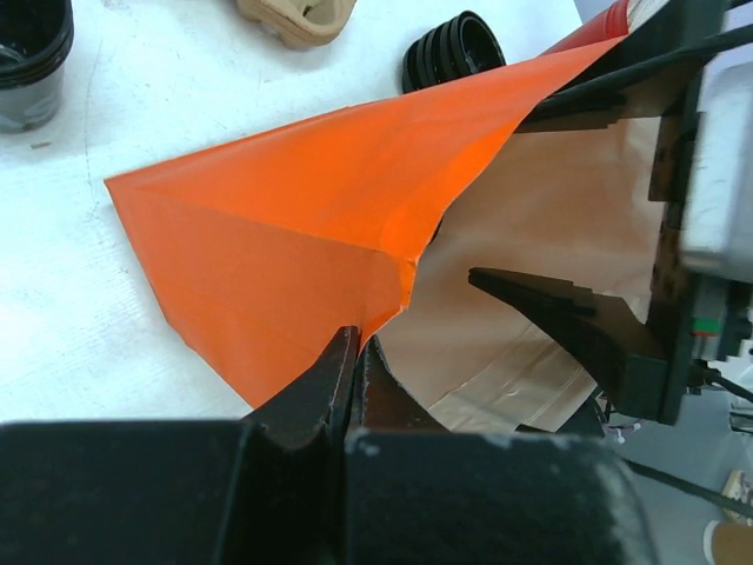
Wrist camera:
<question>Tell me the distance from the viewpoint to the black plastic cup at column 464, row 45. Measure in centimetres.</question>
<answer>45.6 centimetres</answer>
